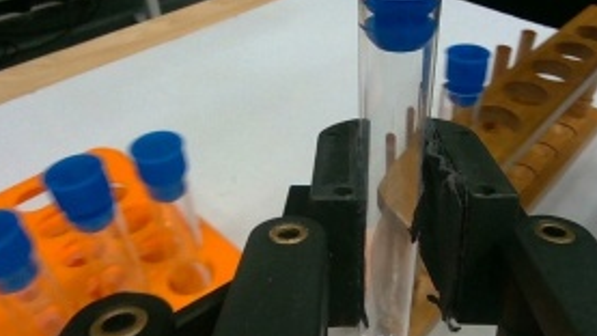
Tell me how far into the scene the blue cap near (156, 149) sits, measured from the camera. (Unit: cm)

Close to 14.4 centimetres.

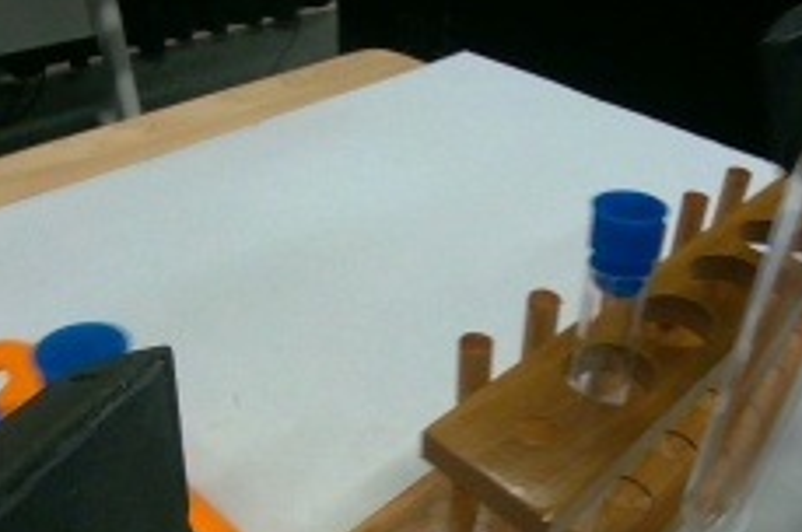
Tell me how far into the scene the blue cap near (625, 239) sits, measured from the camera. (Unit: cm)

Close to 16.0 centimetres.

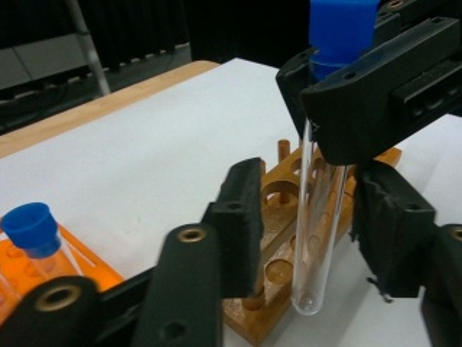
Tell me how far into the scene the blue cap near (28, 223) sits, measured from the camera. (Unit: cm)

Close to 11.9 centimetres.

